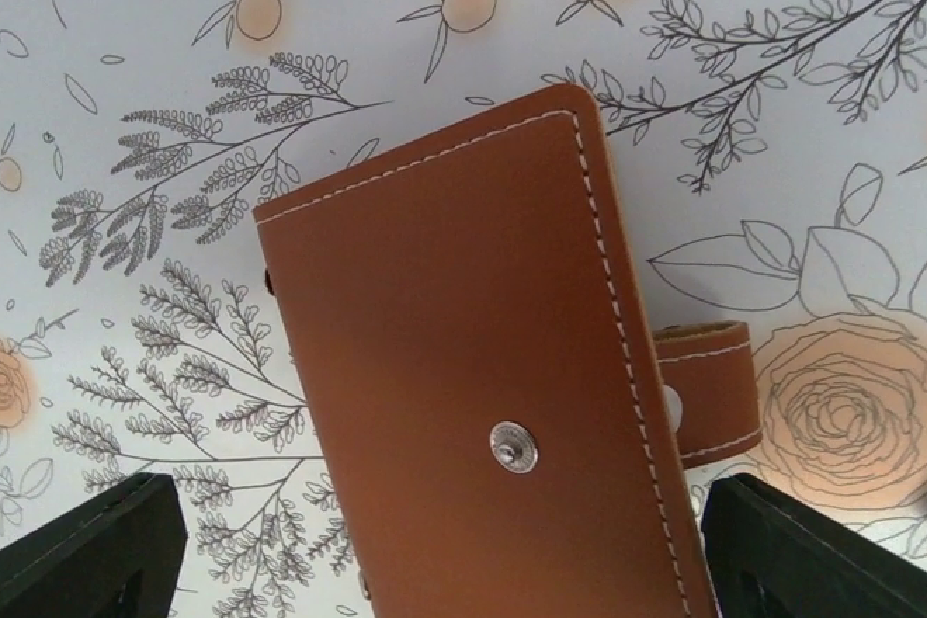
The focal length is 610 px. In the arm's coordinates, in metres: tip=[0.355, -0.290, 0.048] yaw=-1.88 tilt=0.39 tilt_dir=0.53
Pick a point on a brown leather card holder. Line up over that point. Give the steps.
Brown leather card holder: at (482, 370)
Going straight down, the gripper lands at: (465, 472)
Offset right in the image ≈ 0.003 m
Offset up in the image ≈ 0.019 m
Image right, in the arm's axes = (cos(yaw), sin(yaw)) = (cos(-1.88), sin(-1.88)) = (-0.304, -0.953)
Image up, in the arm's axes = (-sin(yaw), cos(yaw)) = (0.953, -0.304)
Move = offset right * image right + offset up * image up = 0.003 * (-0.304, -0.953) + 0.019 * (0.953, -0.304) = (0.017, -0.009) m
New position = tip + move = (0.355, -0.290) + (0.017, -0.009) = (0.372, -0.299) m
Length of the move = sqrt(0.017^2 + (-0.009)^2) = 0.019 m
Lined up already (within 0.02 m)? 0.019 < 0.02, so yes
